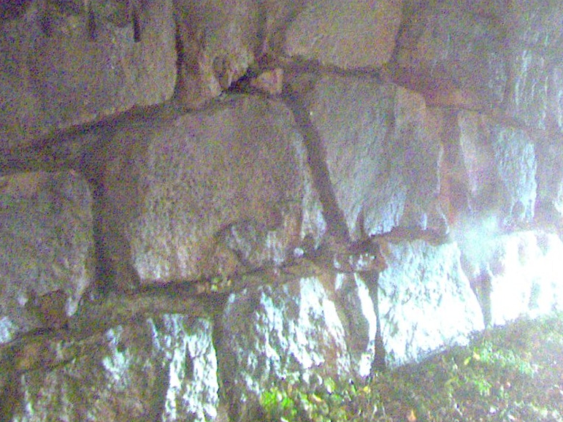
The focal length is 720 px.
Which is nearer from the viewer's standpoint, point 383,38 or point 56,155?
point 56,155

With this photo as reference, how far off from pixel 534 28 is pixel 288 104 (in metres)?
2.33

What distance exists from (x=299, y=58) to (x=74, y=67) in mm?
1182

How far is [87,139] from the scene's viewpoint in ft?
9.18

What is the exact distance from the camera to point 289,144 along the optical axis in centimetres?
322

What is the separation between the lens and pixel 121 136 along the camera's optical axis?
276 centimetres

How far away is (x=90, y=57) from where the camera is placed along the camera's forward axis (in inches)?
103

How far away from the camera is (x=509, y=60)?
456cm

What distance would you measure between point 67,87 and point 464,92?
8.30ft

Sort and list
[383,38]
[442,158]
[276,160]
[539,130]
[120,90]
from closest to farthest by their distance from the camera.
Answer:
[120,90]
[276,160]
[383,38]
[442,158]
[539,130]

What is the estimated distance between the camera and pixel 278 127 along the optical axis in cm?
320

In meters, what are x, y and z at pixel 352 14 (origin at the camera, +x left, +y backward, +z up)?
(-0.36, -3.53, 0.94)

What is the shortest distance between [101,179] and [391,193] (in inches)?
65.4

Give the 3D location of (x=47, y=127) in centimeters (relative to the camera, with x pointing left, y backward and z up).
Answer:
(83, -254, 29)

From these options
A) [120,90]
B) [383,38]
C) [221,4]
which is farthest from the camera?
[383,38]

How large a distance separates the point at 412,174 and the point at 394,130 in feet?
0.84

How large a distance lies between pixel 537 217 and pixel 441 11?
5.22ft

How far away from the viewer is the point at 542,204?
485 centimetres

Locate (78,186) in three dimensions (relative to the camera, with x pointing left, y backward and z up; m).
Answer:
(0.72, -2.59, 0.09)

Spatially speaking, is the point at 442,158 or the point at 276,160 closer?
the point at 276,160

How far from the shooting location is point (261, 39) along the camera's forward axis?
325 centimetres

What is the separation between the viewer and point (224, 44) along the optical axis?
3017 mm

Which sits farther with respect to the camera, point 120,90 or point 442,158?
point 442,158
